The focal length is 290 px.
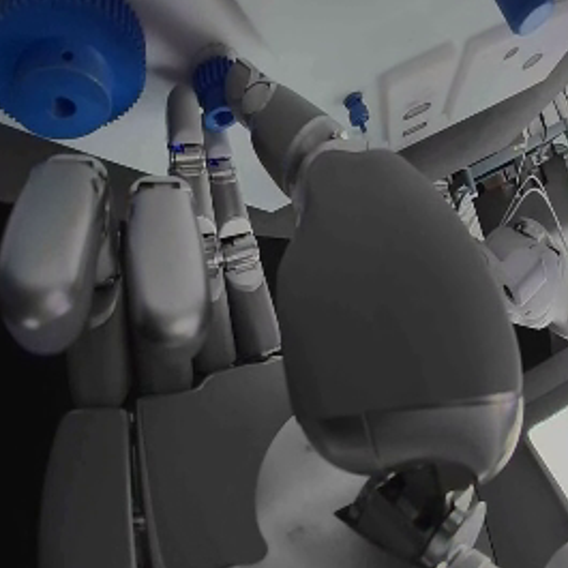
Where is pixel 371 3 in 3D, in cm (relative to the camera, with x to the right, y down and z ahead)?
(3.9, -9.5, 9.5)

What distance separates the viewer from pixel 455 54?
14.3cm

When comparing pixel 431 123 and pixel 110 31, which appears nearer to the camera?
pixel 110 31

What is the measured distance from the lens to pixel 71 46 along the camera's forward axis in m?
0.057

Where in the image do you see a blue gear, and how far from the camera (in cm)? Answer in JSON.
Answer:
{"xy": [61, 50], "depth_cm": 5.5}

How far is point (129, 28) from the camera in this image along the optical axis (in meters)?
0.067

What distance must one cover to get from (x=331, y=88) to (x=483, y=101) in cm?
20.9

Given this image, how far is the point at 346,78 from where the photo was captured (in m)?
0.148

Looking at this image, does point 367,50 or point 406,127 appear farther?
point 406,127

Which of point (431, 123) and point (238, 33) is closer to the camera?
point (238, 33)

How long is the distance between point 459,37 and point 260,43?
131 mm

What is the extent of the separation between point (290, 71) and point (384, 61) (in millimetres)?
61

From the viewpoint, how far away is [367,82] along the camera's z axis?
15.8cm

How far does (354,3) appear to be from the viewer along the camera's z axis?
0.306ft

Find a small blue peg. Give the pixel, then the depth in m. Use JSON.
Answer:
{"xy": [215, 84], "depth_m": 0.103}

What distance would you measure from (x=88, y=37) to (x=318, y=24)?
0.091 meters

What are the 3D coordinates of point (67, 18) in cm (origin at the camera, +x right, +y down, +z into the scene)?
(-6.1, -5.4, 5.1)

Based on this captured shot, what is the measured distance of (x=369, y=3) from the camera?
0.095 metres

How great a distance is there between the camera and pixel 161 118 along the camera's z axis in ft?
0.436
